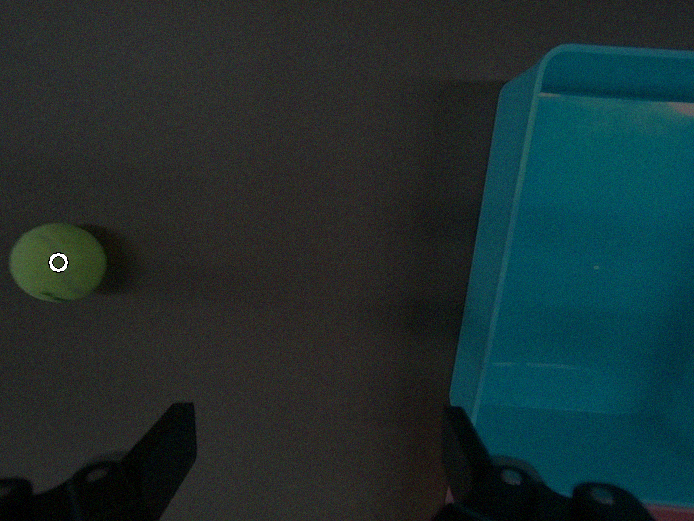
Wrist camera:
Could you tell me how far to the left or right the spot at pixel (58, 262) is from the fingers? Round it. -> 22cm left or so.
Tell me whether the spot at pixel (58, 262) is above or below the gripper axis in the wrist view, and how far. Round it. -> Roughly 4cm up.
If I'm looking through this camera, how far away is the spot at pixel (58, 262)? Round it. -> About 33cm.
